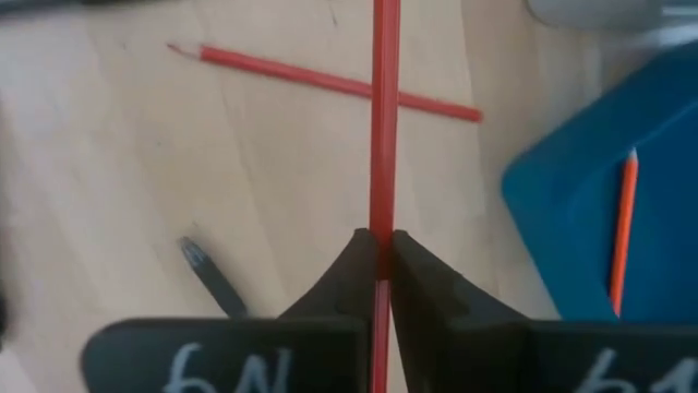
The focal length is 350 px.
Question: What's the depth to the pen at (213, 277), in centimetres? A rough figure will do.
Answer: 19 centimetres

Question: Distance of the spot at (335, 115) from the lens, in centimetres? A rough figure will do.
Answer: 20 centimetres

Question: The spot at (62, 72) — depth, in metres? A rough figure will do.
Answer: 0.16 metres

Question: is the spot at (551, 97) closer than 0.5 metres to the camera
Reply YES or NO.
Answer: YES

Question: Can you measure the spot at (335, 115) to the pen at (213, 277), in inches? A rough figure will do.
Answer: 4 inches

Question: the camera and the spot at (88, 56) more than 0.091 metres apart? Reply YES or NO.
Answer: YES

